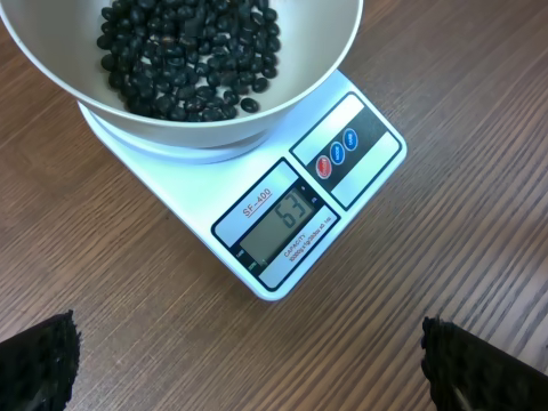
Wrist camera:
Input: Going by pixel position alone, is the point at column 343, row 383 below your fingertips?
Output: yes
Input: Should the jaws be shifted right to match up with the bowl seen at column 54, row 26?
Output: no
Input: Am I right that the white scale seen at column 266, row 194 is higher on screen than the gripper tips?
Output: yes
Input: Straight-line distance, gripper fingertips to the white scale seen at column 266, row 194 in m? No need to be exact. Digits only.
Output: 0.15
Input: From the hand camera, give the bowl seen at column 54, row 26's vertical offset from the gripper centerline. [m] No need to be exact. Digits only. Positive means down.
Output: -0.07
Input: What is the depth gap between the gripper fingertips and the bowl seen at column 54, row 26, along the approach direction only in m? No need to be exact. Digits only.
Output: 0.14
